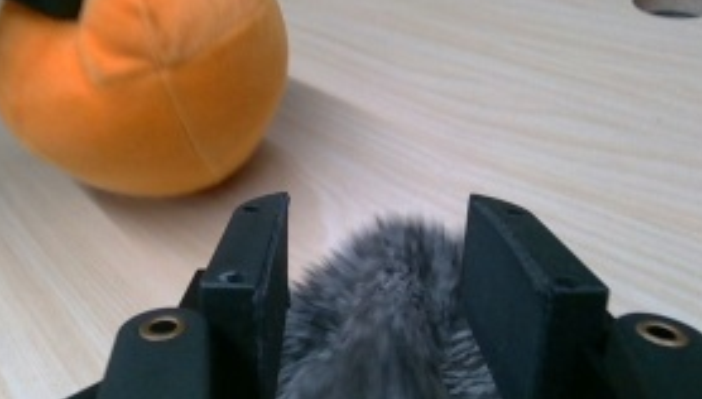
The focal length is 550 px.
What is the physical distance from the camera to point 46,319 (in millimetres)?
220

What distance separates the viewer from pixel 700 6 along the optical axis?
35.4cm

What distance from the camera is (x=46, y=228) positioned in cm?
26.2

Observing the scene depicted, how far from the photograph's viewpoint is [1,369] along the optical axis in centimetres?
20.4

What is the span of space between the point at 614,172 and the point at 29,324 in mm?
258

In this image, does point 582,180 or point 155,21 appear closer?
point 155,21

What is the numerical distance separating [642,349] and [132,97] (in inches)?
7.16

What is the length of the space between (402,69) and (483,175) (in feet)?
0.352

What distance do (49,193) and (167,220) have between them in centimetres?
7.9

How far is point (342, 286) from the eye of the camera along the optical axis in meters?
0.208

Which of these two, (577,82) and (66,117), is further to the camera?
(577,82)

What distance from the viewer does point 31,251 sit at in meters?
0.251

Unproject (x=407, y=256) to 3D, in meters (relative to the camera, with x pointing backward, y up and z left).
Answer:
(-0.215, -0.022, -0.022)

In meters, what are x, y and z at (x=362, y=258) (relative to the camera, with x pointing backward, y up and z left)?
(-0.219, -0.024, -0.004)

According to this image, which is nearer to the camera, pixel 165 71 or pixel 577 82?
pixel 165 71

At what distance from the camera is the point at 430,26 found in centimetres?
36.9

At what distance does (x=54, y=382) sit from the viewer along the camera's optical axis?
198 millimetres
